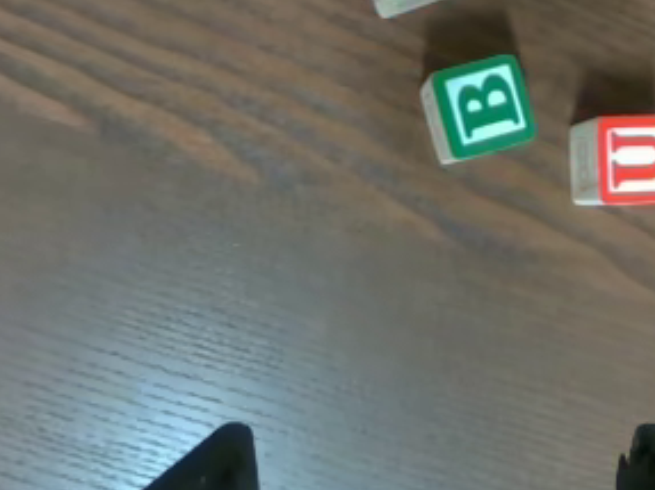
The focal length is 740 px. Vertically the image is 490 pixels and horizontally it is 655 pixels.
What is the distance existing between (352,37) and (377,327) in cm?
10.6

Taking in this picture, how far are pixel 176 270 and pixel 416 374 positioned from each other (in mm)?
94

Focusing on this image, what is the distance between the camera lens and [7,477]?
0.915 ft

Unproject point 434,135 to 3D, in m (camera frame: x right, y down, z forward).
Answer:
(0.039, -0.040, 0.264)

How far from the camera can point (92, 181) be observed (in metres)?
0.273

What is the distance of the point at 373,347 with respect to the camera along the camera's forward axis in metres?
0.275

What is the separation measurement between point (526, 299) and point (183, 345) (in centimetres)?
12.6

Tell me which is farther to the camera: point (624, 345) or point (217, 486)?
point (624, 345)

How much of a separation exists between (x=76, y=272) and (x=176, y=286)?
0.113 feet

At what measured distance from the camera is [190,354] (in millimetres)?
276

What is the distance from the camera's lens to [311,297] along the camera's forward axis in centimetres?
27.4

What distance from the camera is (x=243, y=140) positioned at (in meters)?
0.271

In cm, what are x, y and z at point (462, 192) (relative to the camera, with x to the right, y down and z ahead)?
(5.1, -2.0, 27.2)

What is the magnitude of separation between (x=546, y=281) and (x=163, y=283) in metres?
0.140

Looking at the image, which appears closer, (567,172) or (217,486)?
(217,486)

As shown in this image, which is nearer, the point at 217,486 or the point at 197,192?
the point at 217,486

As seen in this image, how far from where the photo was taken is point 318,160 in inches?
10.68

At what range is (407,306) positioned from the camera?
0.274m

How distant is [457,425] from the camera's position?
27.6 centimetres

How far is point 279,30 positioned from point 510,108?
89 mm

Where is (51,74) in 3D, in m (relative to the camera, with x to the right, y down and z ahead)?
(-0.095, -0.060, 0.271)
